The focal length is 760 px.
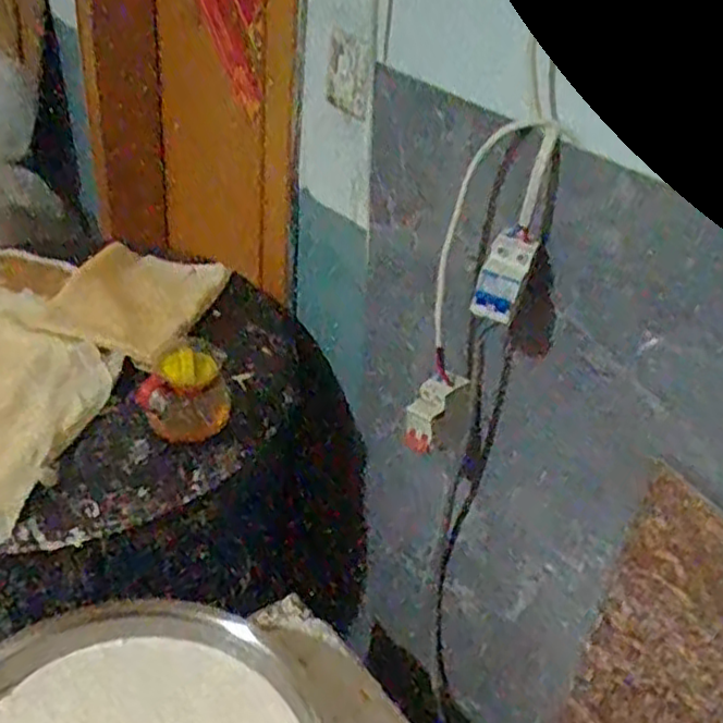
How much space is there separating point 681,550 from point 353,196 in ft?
1.882

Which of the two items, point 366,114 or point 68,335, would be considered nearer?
point 366,114

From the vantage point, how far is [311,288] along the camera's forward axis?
117.0 cm

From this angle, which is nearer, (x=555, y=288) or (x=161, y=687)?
(x=555, y=288)

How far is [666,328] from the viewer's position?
0.599 m

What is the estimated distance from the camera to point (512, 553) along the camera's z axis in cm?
88.1

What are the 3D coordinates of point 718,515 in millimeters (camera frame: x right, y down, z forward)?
(278, 120, 594)

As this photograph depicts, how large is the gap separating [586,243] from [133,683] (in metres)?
0.611

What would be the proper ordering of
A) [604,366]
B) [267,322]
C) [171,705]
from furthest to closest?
[267,322] → [171,705] → [604,366]

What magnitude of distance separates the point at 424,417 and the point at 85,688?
0.434 meters

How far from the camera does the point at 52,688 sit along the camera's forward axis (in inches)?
30.10

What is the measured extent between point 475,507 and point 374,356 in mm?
255

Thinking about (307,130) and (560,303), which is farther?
(307,130)

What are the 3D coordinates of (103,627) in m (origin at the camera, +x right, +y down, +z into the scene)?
(-0.272, 0.281, 0.805)

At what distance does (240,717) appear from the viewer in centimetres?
75.1

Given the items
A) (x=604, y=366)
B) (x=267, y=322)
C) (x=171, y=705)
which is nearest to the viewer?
(x=604, y=366)

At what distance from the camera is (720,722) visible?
664 mm

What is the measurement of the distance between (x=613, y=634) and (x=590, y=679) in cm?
9.0

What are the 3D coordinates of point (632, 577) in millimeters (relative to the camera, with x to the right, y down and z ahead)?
(251, 200, 706)

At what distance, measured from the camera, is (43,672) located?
0.785 meters

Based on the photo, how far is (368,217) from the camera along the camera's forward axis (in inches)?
37.84

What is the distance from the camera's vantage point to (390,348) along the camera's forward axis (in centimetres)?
100.8

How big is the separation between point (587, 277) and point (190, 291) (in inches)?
25.05
